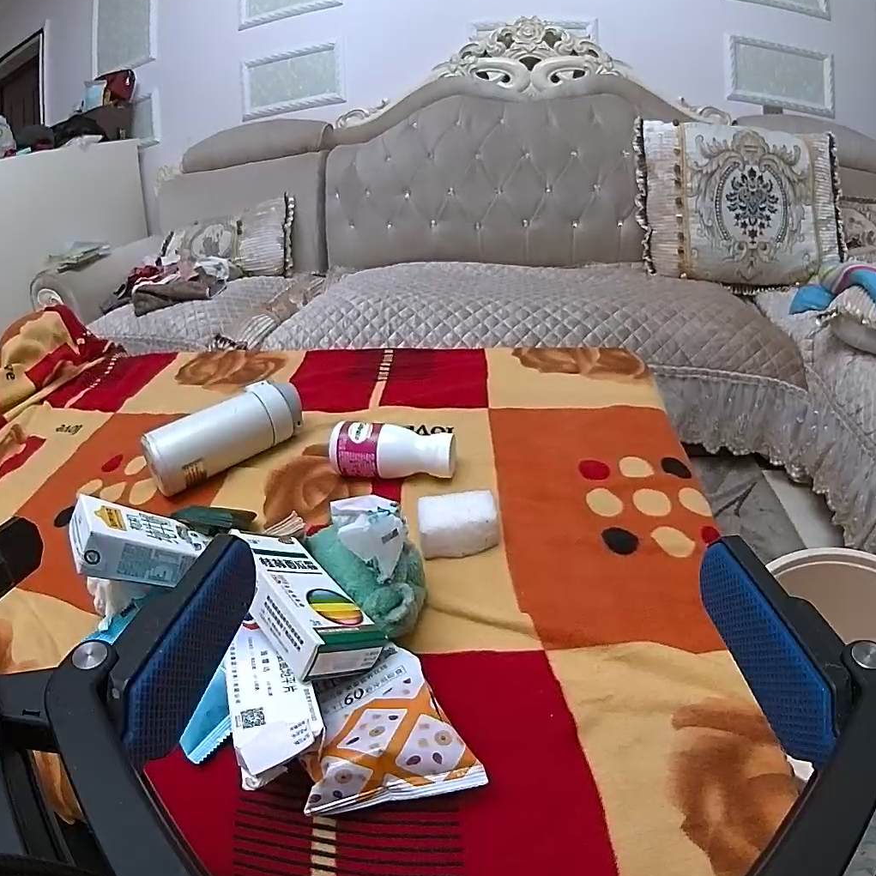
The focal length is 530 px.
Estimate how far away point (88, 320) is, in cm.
153.1
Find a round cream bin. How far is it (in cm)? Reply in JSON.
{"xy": [869, 607], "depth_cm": 39.4}
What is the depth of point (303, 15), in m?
1.707
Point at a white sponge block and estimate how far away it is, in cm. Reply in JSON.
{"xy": [459, 525], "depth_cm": 37.3}
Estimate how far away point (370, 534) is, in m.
0.272
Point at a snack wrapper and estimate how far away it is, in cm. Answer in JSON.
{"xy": [380, 744], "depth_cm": 20.3}
